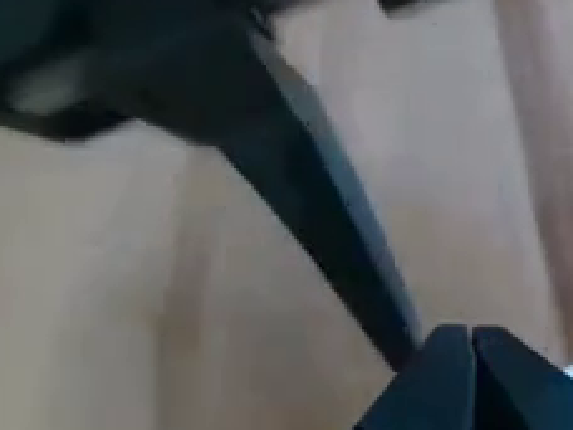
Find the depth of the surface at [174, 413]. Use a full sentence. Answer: The depth of the surface at [174, 413] is 19.5 cm.
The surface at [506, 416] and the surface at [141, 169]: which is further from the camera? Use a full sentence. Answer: Of the surface at [506, 416] and the surface at [141, 169], the more remote from the camera is the surface at [141, 169].
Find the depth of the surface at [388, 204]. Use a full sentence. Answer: The camera is separated from the surface at [388, 204] by 22.6 cm.
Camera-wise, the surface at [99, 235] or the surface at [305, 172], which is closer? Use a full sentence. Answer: From the camera's viewpoint, the closer of the surface at [99, 235] and the surface at [305, 172] is the surface at [305, 172].
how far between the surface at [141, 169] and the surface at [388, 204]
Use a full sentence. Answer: The segment joining the surface at [141, 169] and the surface at [388, 204] has a length of 7.5 cm.
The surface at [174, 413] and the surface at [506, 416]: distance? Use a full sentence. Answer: The straight-line distance between the surface at [174, 413] and the surface at [506, 416] is 12.8 cm.
